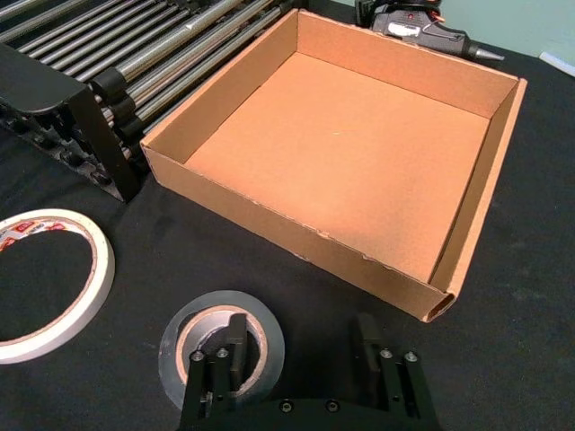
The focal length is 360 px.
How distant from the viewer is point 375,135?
280 millimetres

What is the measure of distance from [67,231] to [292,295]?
15.2 centimetres

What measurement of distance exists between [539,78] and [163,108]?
33.5cm

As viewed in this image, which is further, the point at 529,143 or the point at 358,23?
the point at 358,23

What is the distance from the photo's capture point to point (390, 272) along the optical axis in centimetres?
17.7

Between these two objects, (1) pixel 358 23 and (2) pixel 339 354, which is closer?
(2) pixel 339 354

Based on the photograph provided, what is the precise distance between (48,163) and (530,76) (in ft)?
1.38

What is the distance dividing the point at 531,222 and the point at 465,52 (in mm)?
178

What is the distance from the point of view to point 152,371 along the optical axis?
18.1cm

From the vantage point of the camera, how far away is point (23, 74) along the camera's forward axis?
0.18 m

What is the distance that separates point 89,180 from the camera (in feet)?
0.82

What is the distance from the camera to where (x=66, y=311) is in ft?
0.61

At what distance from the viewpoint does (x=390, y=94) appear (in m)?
0.31

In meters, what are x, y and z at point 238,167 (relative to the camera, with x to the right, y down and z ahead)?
(-0.038, -0.039, 0.259)

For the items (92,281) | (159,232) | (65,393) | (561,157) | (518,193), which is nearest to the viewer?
(65,393)

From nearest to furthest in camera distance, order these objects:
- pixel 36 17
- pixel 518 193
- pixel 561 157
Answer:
pixel 518 193 < pixel 561 157 < pixel 36 17

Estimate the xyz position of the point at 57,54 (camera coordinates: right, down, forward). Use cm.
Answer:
(-21.2, -15.2, 31.9)

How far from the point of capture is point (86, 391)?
0.575 ft

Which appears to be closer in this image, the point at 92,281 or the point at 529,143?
the point at 92,281

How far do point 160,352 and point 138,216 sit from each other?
0.10 metres

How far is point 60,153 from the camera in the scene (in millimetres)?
248

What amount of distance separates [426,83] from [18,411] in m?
0.35

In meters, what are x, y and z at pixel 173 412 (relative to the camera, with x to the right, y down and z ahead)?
(-0.056, 0.093, 0.170)
